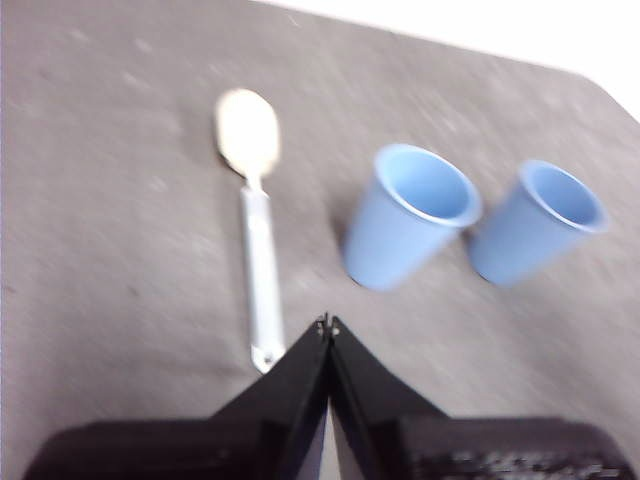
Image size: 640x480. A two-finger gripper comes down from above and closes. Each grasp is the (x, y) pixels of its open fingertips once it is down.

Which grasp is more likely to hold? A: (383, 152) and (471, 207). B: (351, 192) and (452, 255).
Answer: B

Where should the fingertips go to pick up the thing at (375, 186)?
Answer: [[363, 177], [458, 240]]

